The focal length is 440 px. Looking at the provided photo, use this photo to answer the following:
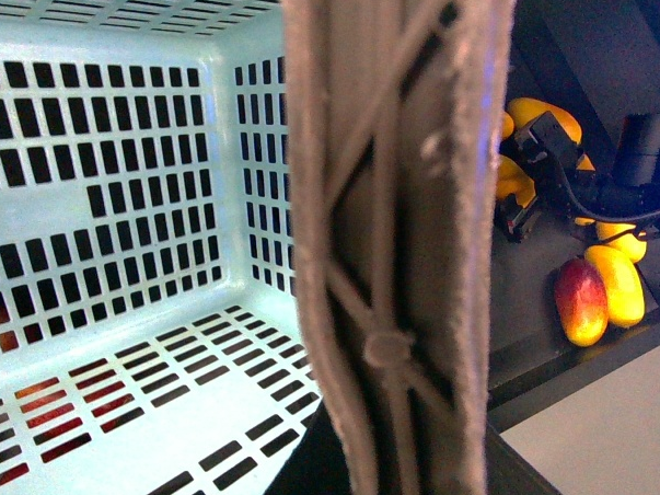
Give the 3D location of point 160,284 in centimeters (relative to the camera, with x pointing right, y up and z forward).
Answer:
(-12.4, -2.7, 31.9)

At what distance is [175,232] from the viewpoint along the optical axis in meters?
0.32

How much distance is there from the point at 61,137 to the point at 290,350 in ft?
0.63

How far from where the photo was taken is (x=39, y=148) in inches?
10.02

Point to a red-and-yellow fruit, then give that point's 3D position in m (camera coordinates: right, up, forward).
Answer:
(579, 300), at (0.334, -0.071, 0.575)

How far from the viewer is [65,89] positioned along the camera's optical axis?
0.25 meters

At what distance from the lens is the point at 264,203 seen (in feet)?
1.05

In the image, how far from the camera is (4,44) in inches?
9.29

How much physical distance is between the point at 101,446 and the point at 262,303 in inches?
5.68

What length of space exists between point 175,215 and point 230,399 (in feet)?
0.45

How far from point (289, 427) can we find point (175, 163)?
0.19 meters

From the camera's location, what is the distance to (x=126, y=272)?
0.983ft

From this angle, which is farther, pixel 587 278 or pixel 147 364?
pixel 587 278

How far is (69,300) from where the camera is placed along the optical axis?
0.927ft

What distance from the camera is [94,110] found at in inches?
10.45

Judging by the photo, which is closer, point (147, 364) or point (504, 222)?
point (147, 364)

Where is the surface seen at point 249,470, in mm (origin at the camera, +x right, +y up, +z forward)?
(-41, -113, 218)
